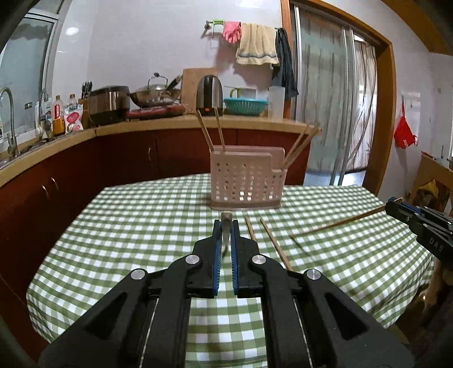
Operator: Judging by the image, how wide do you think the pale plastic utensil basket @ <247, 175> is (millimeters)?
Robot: 178
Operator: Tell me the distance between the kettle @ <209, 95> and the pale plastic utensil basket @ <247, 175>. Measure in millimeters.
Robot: 591
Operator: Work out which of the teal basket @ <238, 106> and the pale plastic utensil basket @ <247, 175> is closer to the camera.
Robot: pale plastic utensil basket
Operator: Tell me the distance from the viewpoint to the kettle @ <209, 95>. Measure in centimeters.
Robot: 78.7
